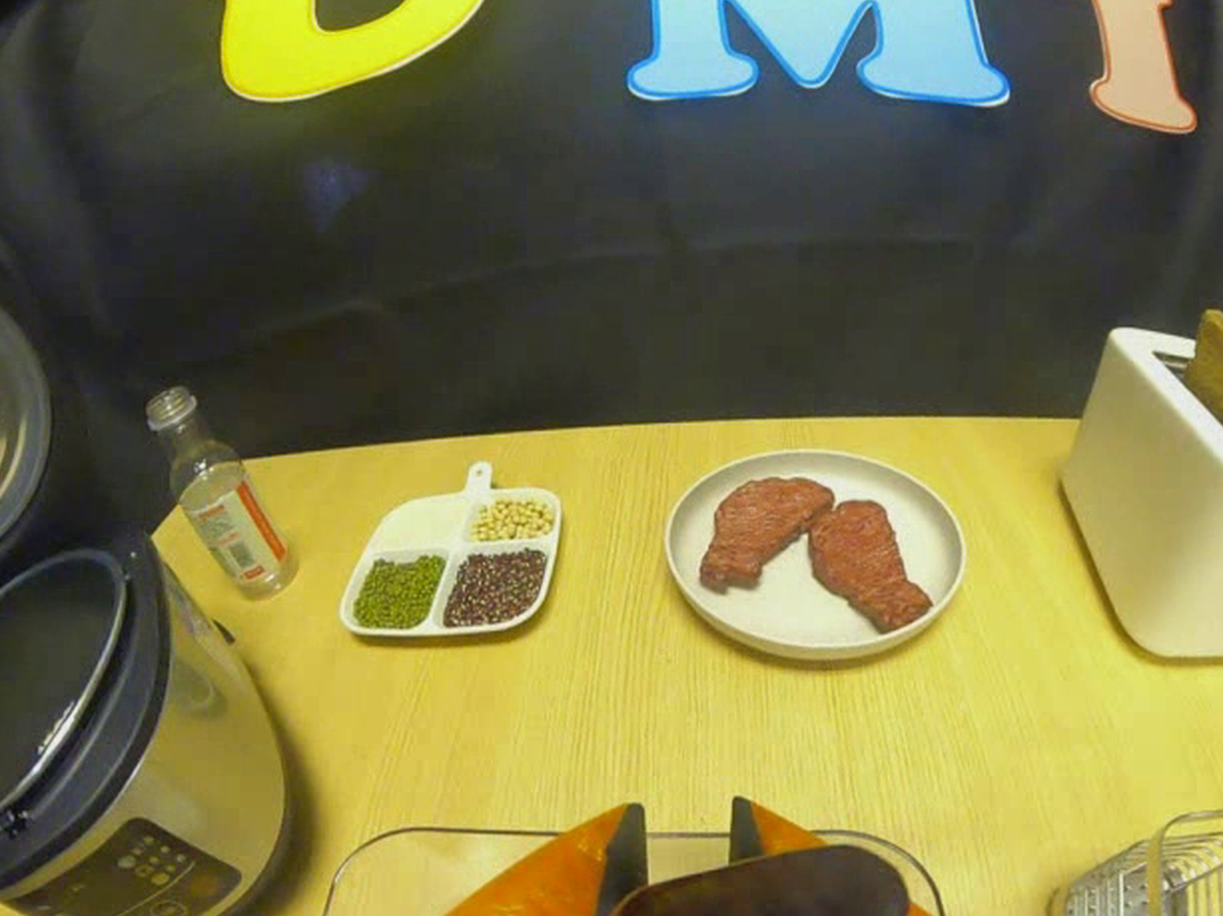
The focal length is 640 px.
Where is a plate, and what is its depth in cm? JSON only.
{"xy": [789, 619], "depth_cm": 39.7}
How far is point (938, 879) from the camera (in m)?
0.257
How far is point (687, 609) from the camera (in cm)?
41.5
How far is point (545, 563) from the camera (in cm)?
44.2
